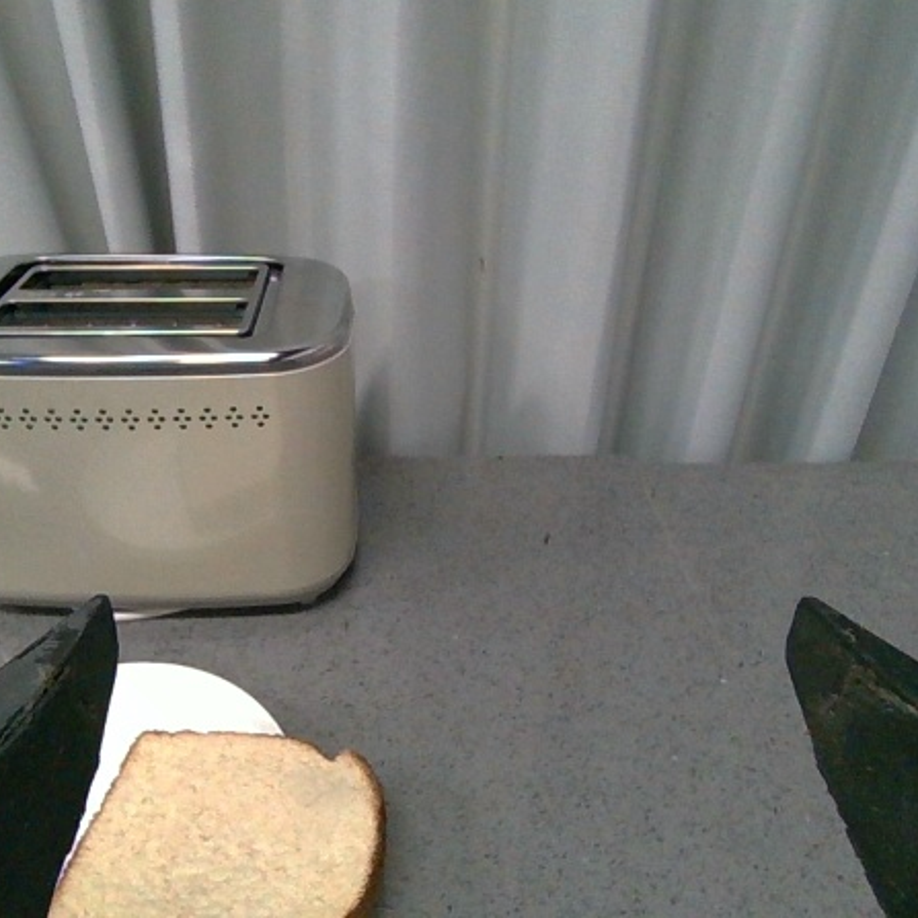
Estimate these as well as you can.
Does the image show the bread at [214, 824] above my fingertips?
no
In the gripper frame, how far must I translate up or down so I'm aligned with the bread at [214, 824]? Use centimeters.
25.7 cm down
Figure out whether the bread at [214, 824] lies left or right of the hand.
left
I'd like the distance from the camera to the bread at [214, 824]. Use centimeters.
35.7 cm
